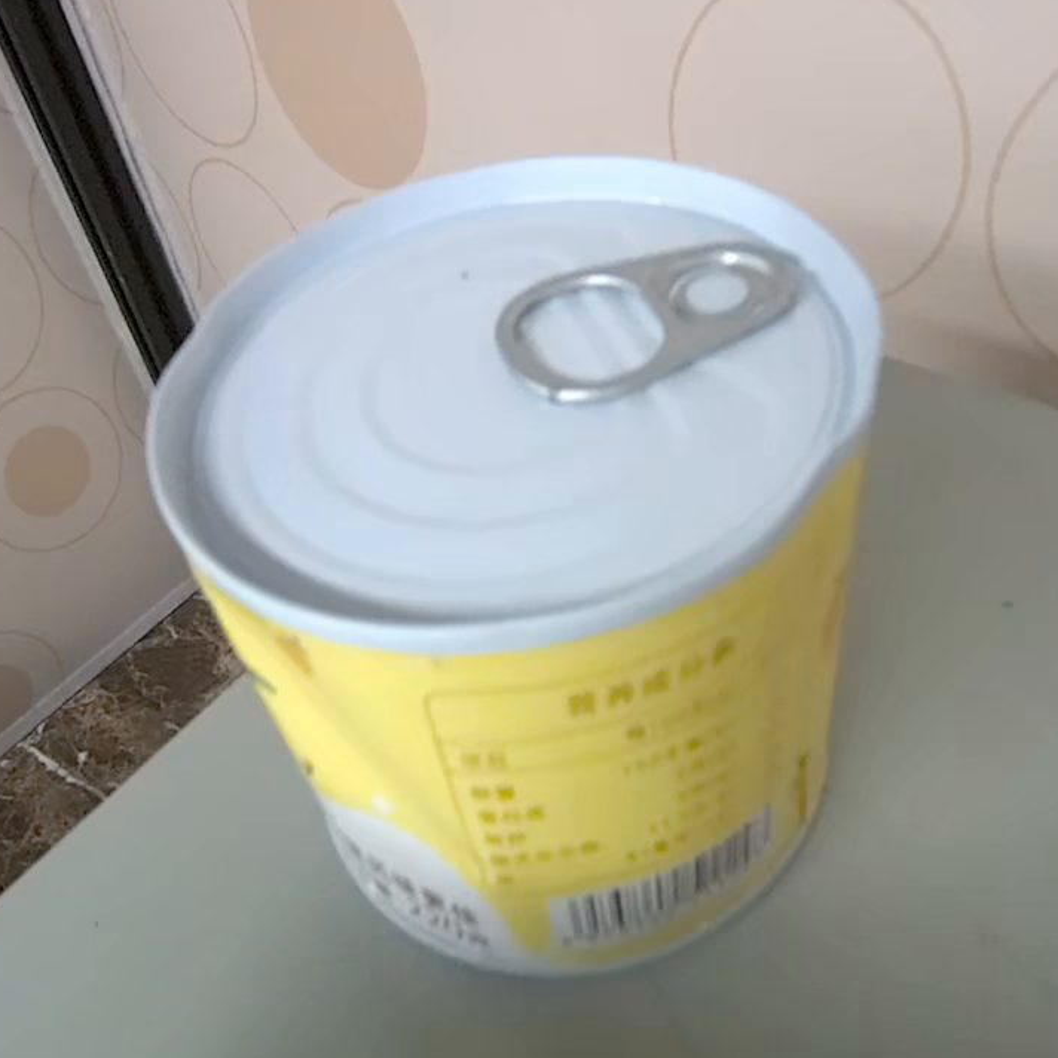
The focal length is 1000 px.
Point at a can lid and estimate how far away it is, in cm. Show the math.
Pixel: (412, 502)
Edges: (153, 482), (880, 329)
Apparent size = √((880 - 153)² + (482 - 329)²) = 743 px
Actual size ≈ 7.4 cm
Depth = focal length × actual size / apparent size = 1000 × 7.4 / 743 = 10.0 cm
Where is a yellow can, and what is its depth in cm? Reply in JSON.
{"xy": [511, 422], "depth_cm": 10.2}
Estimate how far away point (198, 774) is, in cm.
15.4
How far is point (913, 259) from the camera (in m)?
0.323
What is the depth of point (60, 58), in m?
0.545
